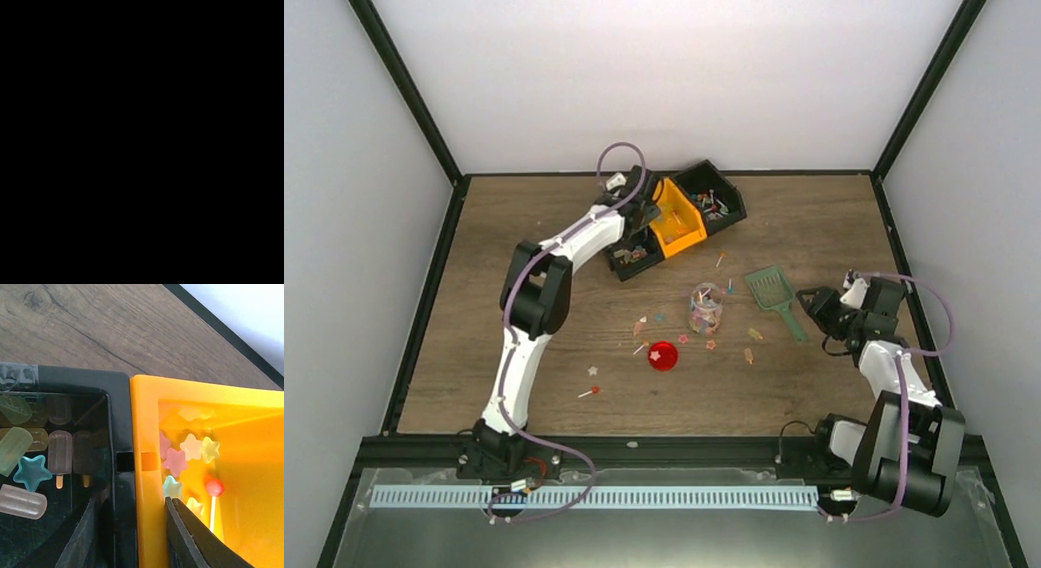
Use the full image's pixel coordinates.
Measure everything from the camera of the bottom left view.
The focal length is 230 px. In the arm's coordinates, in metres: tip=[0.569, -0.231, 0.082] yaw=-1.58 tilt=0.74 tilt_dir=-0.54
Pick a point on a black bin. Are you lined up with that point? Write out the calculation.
Black bin: at (57, 381)
Going straight down, the gripper lands at: (131, 512)
Gap right in the picture ≈ -0.033 m
Gap up in the picture ≈ 0.048 m
Picture right, in the arm's axes = (cos(yaw), sin(yaw)) = (cos(-1.58), sin(-1.58)) = (-0.009, -1.000)
Picture up, in the arm's axes = (-sin(yaw), cos(yaw)) = (1.000, -0.009)
Move = gap right · picture right + gap up · picture up = -0.033 · (-0.009, -1.000) + 0.048 · (1.000, -0.009) = (0.048, 0.033) m
Goal = tip + move = (0.569, -0.231) + (0.048, 0.033) = (0.617, -0.198) m
Length of the move = √(0.048² + 0.033²) = 0.058 m
Lined up (within 0.02 m)? 0.058 ≥ 0.02, so no
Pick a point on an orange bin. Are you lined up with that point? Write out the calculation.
Orange bin: at (142, 420)
Going straight down, the gripper lands at: (131, 512)
Gap right in the picture ≈ -0.001 m
Gap up in the picture ≈ 0.036 m
Picture right, in the arm's axes = (cos(yaw), sin(yaw)) = (cos(-1.58), sin(-1.58)) = (-0.009, -1.000)
Picture up, in the arm's axes = (-sin(yaw), cos(yaw)) = (1.000, -0.009)
Move = gap right · picture right + gap up · picture up = -0.001 · (-0.009, -1.000) + 0.036 · (1.000, -0.009) = (0.036, 0.001) m
Goal = tip + move = (0.569, -0.231) + (0.036, 0.001) = (0.605, -0.230) m
Length of the move = √(0.036² + 0.001²) = 0.036 m
Lined up (within 0.02 m)? 0.036 ≥ 0.02, so no
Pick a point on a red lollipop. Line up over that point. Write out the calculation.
Red lollipop: at (214, 488)
Going straight down, the gripper lands at: (131, 512)
Gap right in the picture ≈ 0.093 m
Gap up in the picture ≈ 0.004 m
Picture right, in the arm's axes = (cos(yaw), sin(yaw)) = (cos(-1.58), sin(-1.58)) = (-0.009, -1.000)
Picture up, in the arm's axes = (-sin(yaw), cos(yaw)) = (1.000, -0.009)
Move = gap right · picture right + gap up · picture up = 0.093 · (-0.009, -1.000) + 0.004 · (1.000, -0.009) = (0.003, -0.093) m
Goal = tip + move = (0.569, -0.231) + (0.003, -0.093) = (0.572, -0.324) m
Length of the move = √(0.003² + (-0.093)²) = 0.093 m
Lined up before moving (within 0.02 m)? 0.093 ≥ 0.02, so no
